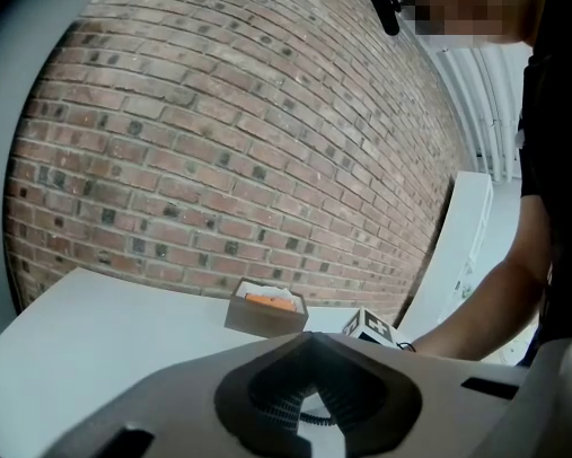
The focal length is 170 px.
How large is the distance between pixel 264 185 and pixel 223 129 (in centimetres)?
19.7

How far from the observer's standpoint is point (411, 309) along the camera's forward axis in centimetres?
99.8

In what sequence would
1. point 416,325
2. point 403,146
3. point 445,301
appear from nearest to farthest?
point 403,146 → point 445,301 → point 416,325

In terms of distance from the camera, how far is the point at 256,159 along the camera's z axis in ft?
1.618

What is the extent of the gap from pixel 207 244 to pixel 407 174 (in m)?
0.987

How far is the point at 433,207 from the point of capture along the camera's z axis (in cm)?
97.1

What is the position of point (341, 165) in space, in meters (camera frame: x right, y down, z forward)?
(0.200, -0.242, 0.603)

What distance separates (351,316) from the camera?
681 mm

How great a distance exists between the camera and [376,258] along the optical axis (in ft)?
2.636

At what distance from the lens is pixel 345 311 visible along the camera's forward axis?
0.712 meters

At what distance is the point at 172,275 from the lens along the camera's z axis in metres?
0.458

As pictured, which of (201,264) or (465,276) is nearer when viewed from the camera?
(201,264)

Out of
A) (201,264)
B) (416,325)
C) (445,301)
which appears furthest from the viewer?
(416,325)

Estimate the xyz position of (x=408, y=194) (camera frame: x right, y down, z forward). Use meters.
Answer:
(0.678, -0.211, 0.809)

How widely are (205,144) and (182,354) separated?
1.629ft

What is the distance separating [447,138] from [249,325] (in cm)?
171.6

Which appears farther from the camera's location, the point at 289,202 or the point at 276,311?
the point at 289,202

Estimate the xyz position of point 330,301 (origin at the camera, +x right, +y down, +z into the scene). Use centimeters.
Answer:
(20.2, 34.1, 73.4)

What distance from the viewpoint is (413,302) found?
3.287 ft

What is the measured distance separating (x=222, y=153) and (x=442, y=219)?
1610 millimetres

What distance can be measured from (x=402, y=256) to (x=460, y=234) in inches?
20.79

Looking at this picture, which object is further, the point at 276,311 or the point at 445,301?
the point at 445,301

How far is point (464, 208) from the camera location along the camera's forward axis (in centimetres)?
86.2
